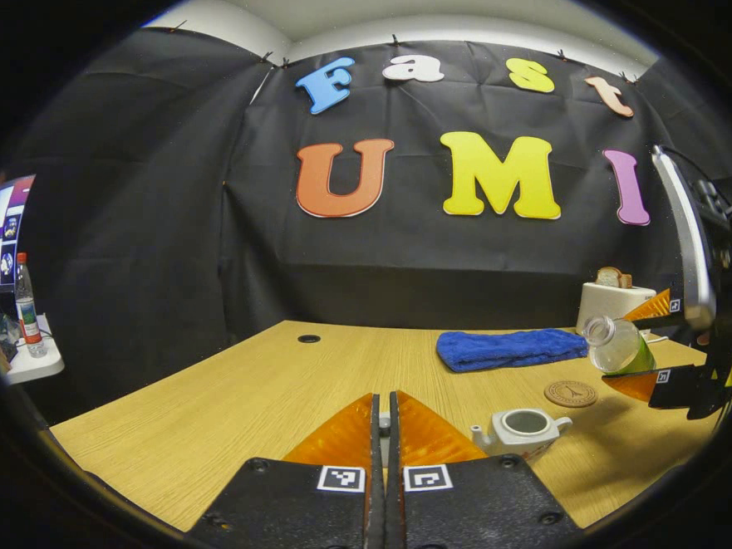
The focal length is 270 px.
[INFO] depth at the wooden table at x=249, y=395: 0.297 m
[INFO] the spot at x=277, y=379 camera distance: 0.361 m
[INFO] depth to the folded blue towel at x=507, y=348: 0.400 m
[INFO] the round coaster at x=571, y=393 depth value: 0.254 m
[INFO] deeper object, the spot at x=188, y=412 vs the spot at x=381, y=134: The spot at x=381, y=134
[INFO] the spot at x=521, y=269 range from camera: 0.606 m
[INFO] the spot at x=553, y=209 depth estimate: 0.578 m
